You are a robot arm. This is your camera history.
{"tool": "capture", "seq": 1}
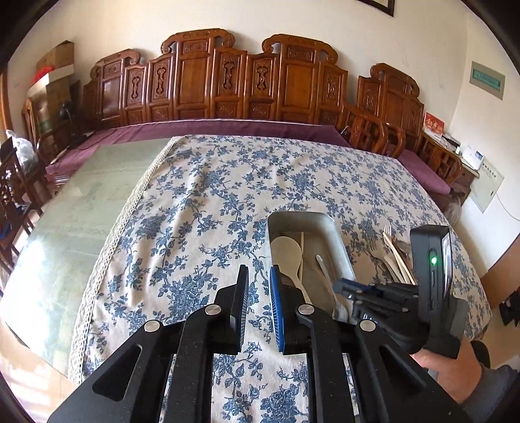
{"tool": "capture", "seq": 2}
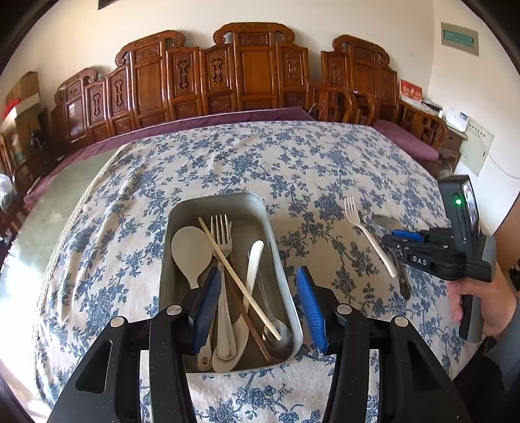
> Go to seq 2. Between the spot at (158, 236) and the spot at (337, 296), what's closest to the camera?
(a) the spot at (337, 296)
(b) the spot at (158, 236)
a
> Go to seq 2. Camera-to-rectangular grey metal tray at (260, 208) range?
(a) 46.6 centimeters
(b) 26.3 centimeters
b
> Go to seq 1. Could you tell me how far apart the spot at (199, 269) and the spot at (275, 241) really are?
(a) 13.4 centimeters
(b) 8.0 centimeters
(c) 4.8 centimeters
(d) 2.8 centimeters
a
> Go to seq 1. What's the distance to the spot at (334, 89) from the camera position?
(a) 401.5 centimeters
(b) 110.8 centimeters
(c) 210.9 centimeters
b
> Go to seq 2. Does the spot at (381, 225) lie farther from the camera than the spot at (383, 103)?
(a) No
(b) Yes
a
